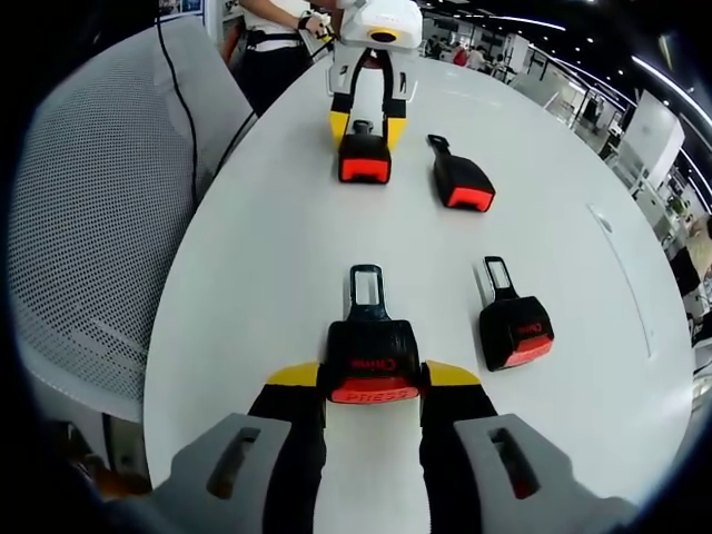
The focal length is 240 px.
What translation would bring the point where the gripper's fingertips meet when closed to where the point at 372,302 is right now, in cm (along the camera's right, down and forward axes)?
(0.1, -3.8, 3.0)

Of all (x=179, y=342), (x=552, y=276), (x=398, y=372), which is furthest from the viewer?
(x=552, y=276)

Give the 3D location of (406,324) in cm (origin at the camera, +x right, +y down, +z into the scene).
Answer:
(2.4, 3.3, 13.2)

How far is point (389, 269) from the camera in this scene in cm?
18.2

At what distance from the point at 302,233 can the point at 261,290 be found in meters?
0.06

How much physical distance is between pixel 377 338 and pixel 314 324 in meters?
0.05

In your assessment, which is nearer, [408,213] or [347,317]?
[347,317]

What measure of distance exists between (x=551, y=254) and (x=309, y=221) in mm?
266

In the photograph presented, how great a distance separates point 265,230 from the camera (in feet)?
0.64

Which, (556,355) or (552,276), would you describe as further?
(552,276)

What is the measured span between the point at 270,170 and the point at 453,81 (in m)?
0.87

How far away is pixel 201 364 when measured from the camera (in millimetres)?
125

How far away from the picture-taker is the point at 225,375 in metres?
0.12

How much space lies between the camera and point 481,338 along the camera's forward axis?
0.15 m

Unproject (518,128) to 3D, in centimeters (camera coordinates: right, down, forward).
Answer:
(41.7, -37.3, 45.4)

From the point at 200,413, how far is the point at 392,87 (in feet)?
1.11

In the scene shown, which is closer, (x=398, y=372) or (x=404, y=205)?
(x=398, y=372)

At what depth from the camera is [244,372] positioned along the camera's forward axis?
12.8 cm

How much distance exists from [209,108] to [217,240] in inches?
8.82

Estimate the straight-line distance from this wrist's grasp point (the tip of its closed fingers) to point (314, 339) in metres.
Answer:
0.04

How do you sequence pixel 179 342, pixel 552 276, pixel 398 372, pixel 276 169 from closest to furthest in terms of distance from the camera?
pixel 398 372, pixel 179 342, pixel 552 276, pixel 276 169

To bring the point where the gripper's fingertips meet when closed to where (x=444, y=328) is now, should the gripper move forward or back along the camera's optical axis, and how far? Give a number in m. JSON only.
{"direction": "forward", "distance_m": 0.032}

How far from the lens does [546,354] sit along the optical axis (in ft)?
0.48

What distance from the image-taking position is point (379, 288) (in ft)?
0.53

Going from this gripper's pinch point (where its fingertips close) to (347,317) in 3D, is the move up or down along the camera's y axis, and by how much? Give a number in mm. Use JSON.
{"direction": "up", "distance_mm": 27}

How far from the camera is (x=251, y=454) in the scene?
4.3 centimetres

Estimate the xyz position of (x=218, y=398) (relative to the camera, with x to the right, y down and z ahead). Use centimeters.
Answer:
(-9.6, 8.7, 11.5)
